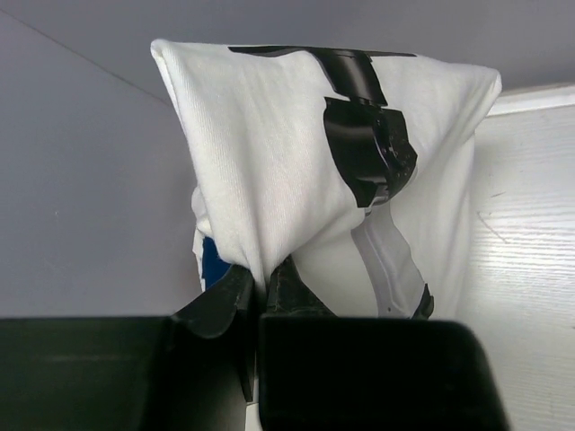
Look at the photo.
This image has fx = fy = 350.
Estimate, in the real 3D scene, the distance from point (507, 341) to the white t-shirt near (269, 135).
310 mm
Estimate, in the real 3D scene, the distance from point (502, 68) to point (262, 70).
299 mm
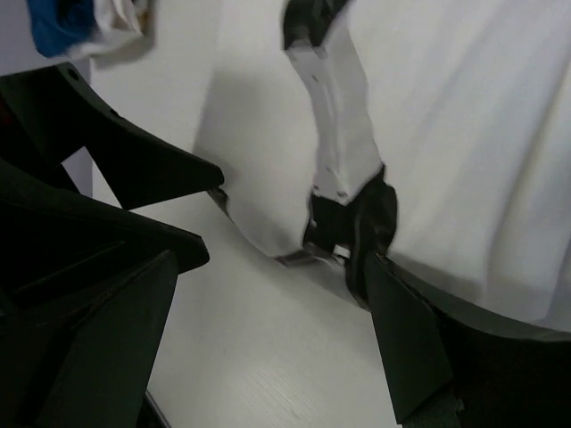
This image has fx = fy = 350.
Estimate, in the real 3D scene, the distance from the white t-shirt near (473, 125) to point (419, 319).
120 mm
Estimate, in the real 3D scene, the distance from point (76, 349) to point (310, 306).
198 mm
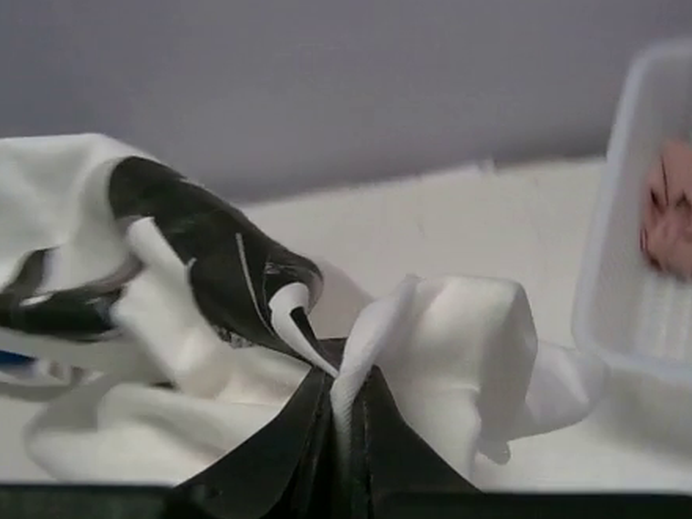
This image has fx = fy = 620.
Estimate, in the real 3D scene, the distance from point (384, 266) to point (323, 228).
107 mm
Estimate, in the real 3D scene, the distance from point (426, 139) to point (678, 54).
264 mm
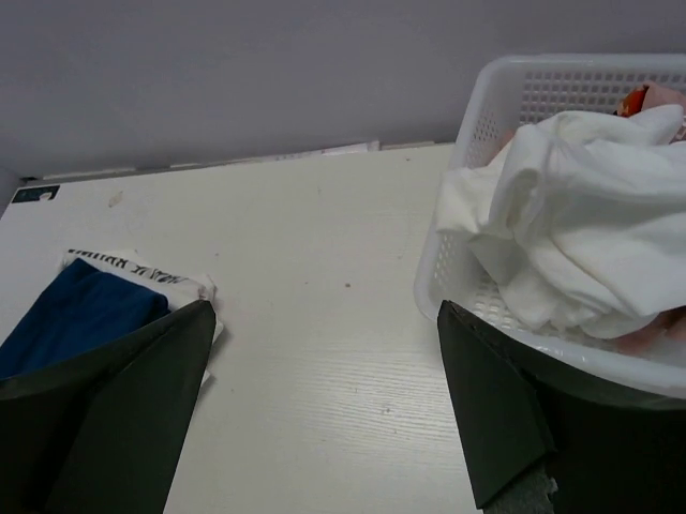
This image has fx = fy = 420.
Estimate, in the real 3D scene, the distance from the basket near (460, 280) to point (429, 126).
256 mm
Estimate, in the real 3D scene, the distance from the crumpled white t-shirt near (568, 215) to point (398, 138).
338 mm
